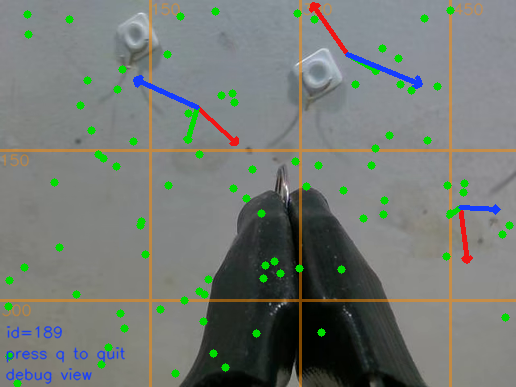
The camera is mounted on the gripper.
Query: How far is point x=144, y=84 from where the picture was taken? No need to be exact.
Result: The camera is 41 centimetres from point x=144, y=84.
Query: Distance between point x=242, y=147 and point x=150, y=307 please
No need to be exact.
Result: About 29 centimetres.
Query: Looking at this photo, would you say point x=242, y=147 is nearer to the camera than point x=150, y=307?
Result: yes
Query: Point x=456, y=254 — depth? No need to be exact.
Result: That's 37 centimetres.
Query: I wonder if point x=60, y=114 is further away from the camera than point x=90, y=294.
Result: no
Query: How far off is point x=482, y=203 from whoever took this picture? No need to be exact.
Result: Its depth is about 35 centimetres.
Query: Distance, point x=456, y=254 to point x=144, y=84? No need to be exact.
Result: Approximately 42 centimetres.
